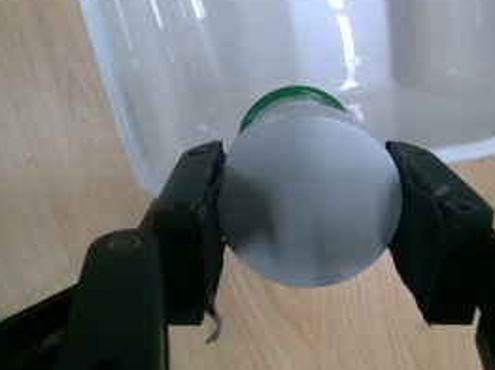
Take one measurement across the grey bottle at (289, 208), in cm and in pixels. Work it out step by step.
True size ≈ 3.9 cm
Opposite edges: (240, 259), (365, 130)
Size in the image = √((365 - 240)² + (259 - 130)²) = 180 px
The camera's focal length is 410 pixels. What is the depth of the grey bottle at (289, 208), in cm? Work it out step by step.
Distance = focal length × true size / size in the image = 410 × 3.9 / 180 = 8.9 cm
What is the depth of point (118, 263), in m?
0.064
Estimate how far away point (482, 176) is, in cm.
31.2
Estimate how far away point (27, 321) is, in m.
0.063
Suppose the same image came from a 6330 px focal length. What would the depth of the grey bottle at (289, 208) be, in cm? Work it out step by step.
Distance = focal length × true size / size in the image = 6330 × 3.9 / 180 = 137.2 cm
